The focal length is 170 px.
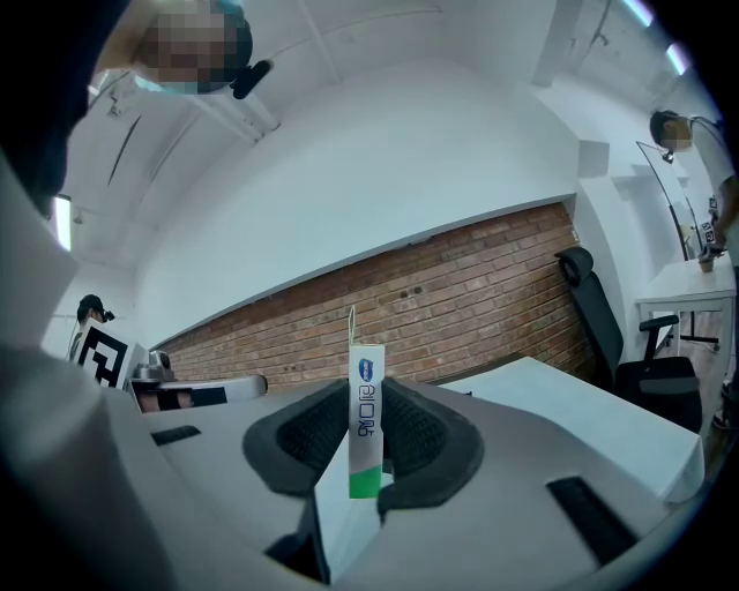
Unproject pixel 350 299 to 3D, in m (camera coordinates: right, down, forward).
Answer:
(-0.097, 0.031, 0.878)

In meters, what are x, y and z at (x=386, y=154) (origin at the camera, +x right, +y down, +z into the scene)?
(0.084, -0.706, 0.744)

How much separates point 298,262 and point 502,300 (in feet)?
3.27

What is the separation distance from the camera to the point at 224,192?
1.03 metres

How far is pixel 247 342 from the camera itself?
1.02 m

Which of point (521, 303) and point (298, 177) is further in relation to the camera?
point (298, 177)

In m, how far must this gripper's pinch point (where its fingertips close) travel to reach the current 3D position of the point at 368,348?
0.02

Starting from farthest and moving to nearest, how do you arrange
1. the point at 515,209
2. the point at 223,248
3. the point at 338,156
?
the point at 223,248, the point at 338,156, the point at 515,209

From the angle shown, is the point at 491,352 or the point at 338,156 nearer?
the point at 491,352

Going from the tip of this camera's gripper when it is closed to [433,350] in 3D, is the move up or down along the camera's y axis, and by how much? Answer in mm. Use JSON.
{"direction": "down", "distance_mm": 213}

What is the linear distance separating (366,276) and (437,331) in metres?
0.43

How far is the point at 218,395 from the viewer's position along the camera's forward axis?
0.370ft

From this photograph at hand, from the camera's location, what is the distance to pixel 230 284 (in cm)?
91.9

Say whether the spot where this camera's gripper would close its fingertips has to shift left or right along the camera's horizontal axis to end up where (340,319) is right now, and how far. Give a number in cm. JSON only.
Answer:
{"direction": "left", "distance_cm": 14.5}

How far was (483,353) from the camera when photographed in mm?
710

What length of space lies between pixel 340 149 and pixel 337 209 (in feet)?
1.33

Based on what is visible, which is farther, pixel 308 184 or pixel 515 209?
pixel 308 184

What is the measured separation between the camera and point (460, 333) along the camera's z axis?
2.446 ft

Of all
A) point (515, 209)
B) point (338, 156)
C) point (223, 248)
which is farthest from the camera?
point (223, 248)

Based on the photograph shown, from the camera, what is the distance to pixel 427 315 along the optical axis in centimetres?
78.7

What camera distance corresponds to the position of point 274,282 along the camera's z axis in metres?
0.83

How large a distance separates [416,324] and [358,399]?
0.74m

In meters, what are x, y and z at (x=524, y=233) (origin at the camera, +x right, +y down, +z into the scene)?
(0.794, -0.306, 0.692)

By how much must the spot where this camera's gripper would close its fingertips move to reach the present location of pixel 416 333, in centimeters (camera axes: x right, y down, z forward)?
(22.6, 13.3, 68.6)

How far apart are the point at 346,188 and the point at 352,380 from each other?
0.89 m

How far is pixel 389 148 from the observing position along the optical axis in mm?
742

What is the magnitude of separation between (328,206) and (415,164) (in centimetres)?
46.5
